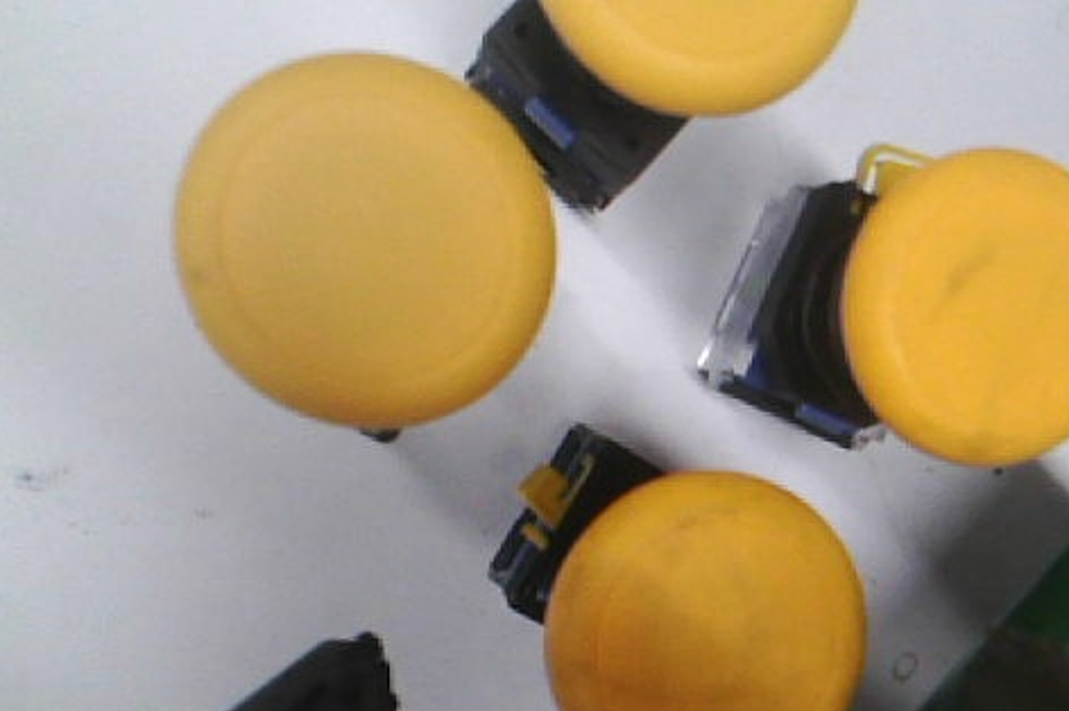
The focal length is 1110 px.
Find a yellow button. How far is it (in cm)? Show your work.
Location: (365, 213)
Edges: (177, 241), (553, 241)
Span in pixels = 553 - 177 = 376 px
True span ≈ 3.8 cm
Depth = focal length * true span / span in pixels = 1110 * 3.8 / 376 = 11.2 cm
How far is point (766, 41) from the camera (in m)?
0.123
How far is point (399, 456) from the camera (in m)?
0.191
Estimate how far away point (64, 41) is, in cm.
17.4
